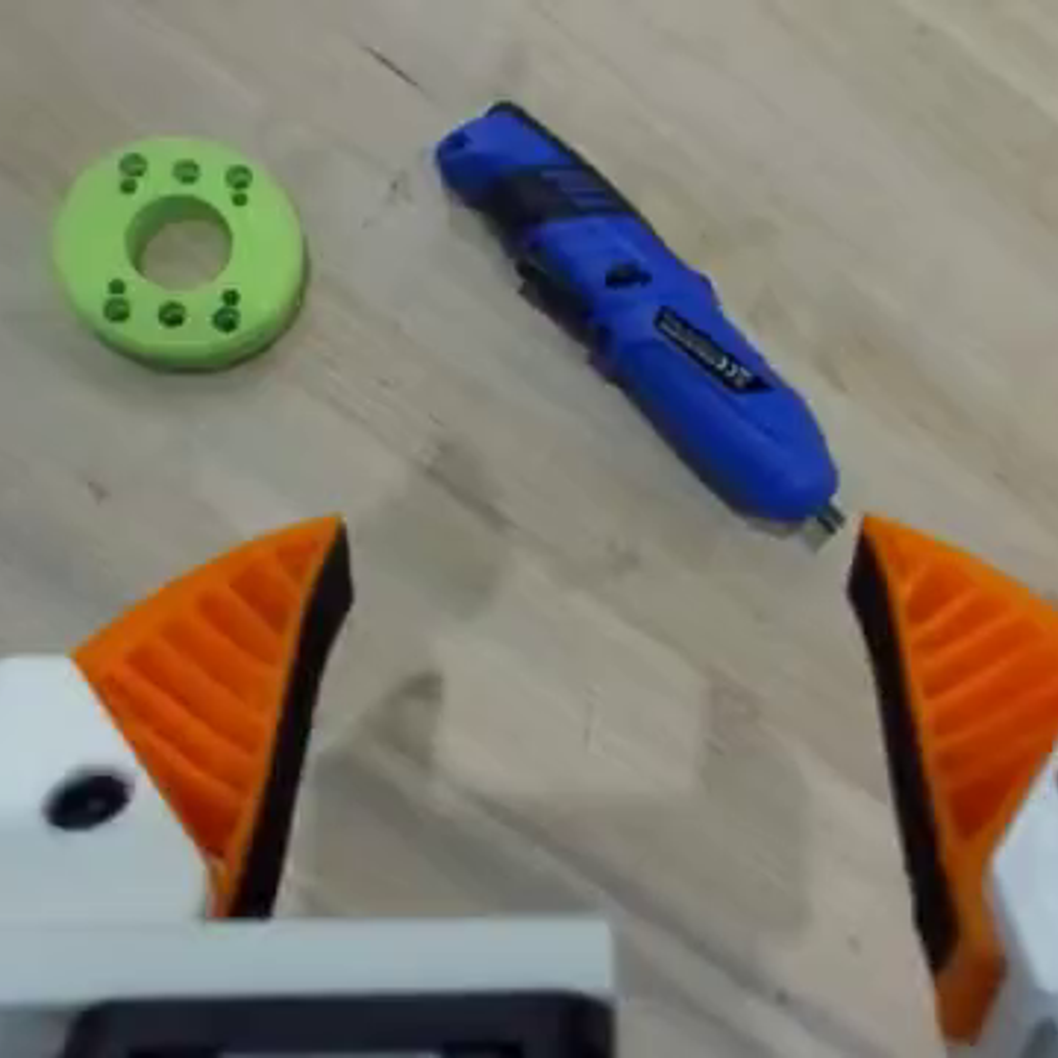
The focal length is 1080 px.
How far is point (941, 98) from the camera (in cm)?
49.7
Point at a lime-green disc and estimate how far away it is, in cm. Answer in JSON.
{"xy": [183, 257], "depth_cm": 41.5}
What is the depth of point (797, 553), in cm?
44.0
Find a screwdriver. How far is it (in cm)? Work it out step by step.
Location: (630, 310)
Edge pixels: (466, 125), (839, 524)
Apparent size = √((839 − 466)² + (524 − 125)²) = 546 px
Real size ≈ 21.7 cm
Depth = focal length × real size ÷ apparent size = 1080 × 21.7 ÷ 546 = 42.9 cm
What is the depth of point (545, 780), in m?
0.404
